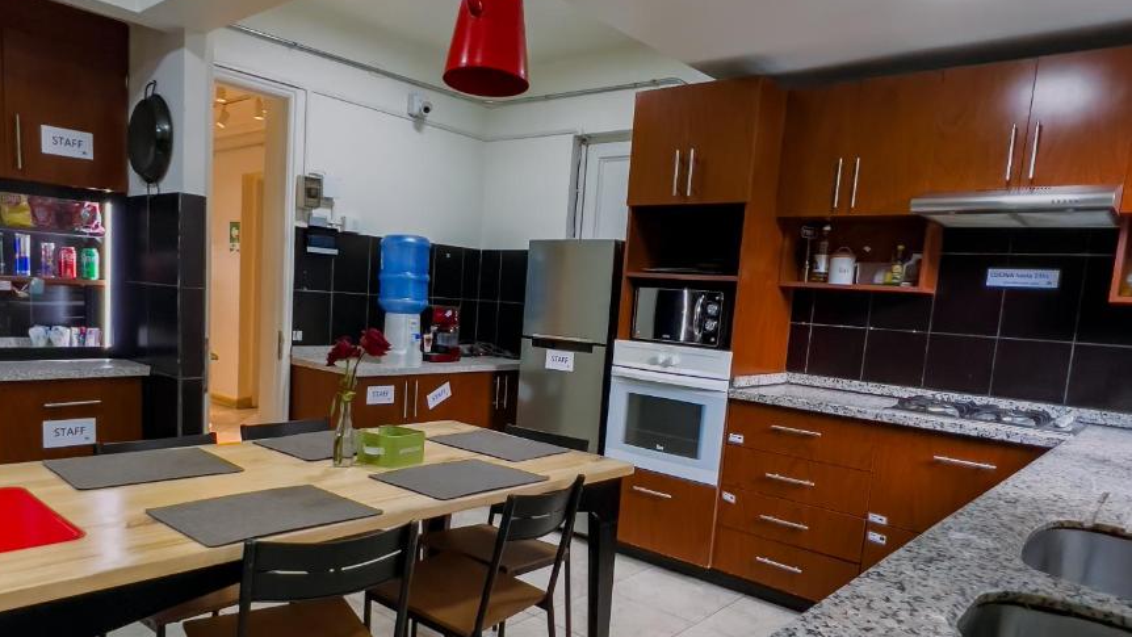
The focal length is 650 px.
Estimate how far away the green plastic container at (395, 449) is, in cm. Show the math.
Opposite edges: (357, 445), (424, 448)
Actual span: about 19.6 cm
Span in pixels = sqrt((424 - 357)^2 + (448 - 445)^2) = 67 px
Distance from the camera = focal length * actual span / span in pixels = 650 * 19.6 / 67 = 190.1 cm
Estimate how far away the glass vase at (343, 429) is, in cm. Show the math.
Opposite edges: (347, 392), (342, 466)
Actual span: about 21.2 cm
Span in pixels = sqrt((347 - 342)^2 + (466 - 392)^2) = 74 px
Distance from the camera = focal length * actual span / span in pixels = 650 * 21.2 / 74 = 186.2 cm
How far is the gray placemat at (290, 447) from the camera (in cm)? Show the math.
Opposite edges: (255, 442), (334, 433)
Actual span: about 24.5 cm
Span in pixels = sqrt((334 - 255)^2 + (442 - 433)^2) = 80 px
Distance from the camera = focal length * actual span / span in pixels = 650 * 24.5 / 80 = 199.1 cm
